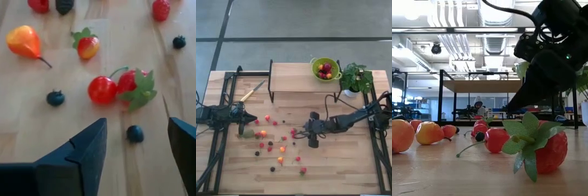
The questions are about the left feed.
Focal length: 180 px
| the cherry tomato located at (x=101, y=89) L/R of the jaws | left |
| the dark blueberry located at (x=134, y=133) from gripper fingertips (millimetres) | 36 |
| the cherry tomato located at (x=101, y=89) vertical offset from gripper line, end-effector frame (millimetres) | 9 up |
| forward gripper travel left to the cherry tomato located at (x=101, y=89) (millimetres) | 50 |
